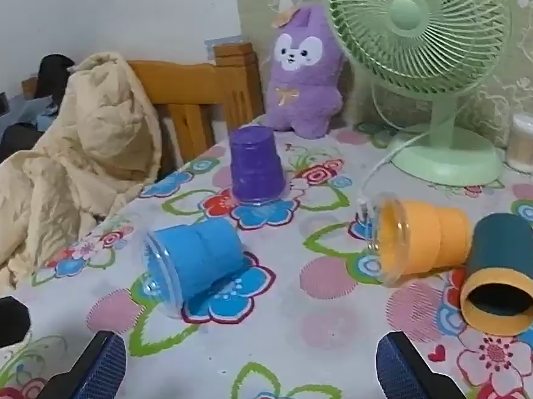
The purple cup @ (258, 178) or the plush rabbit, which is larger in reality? the plush rabbit
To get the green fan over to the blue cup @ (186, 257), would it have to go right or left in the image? left
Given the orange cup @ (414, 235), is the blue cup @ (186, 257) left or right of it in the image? left
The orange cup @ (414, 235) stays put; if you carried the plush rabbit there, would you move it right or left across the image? right
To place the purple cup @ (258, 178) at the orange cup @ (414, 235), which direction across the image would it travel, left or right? right
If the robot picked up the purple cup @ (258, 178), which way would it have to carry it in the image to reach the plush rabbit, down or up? up
